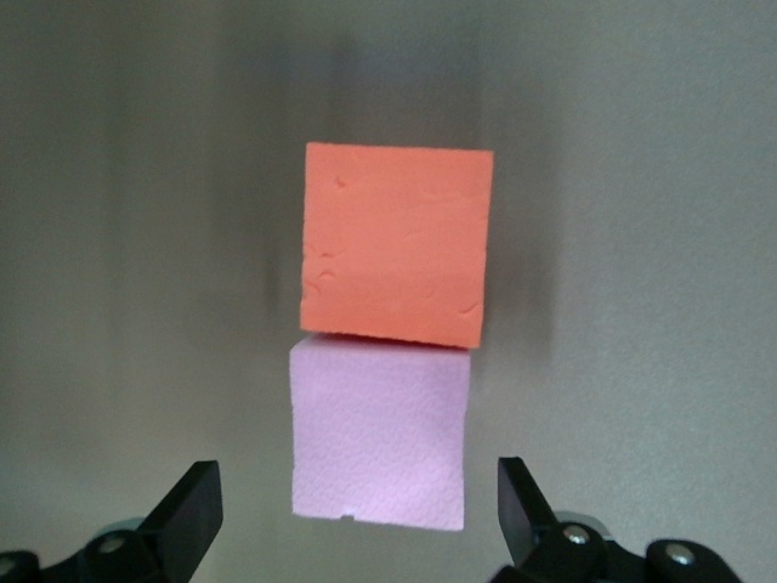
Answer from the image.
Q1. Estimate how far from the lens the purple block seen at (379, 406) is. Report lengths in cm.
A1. 15.6

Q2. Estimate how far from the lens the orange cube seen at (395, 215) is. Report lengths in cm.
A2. 15.3

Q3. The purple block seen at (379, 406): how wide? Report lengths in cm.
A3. 5.8

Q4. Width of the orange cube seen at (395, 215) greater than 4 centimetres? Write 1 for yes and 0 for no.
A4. 1

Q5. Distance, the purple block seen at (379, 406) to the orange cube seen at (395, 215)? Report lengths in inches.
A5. 2.5

